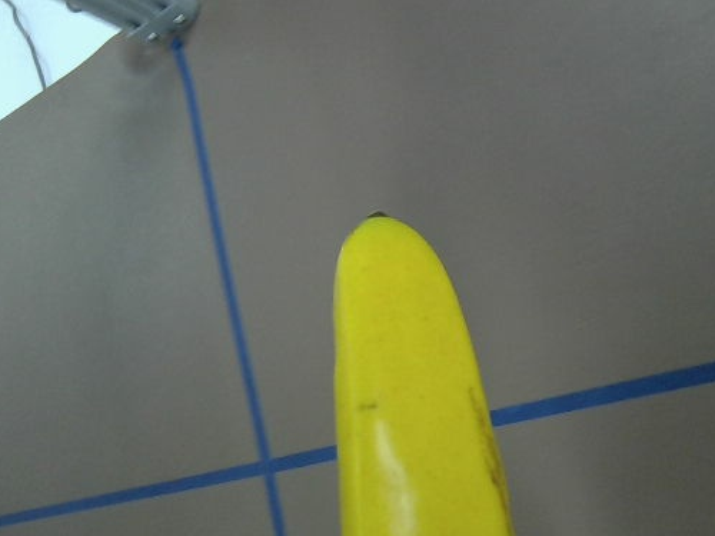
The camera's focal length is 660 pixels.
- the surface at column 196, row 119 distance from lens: 54.9cm
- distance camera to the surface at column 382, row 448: 12.3cm
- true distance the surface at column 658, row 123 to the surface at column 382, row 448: 30.6cm
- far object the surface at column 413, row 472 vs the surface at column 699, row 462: the surface at column 699, row 462
